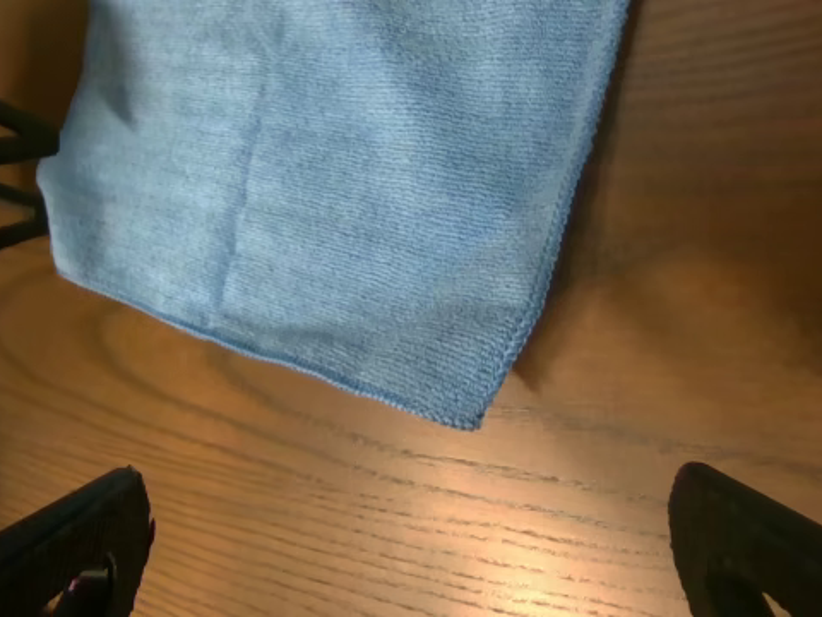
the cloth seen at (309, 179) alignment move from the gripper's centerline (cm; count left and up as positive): (4.0, 2.3)
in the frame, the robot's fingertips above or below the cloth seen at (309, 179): below
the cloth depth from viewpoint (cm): 23.4
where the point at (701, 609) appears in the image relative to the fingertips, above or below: below
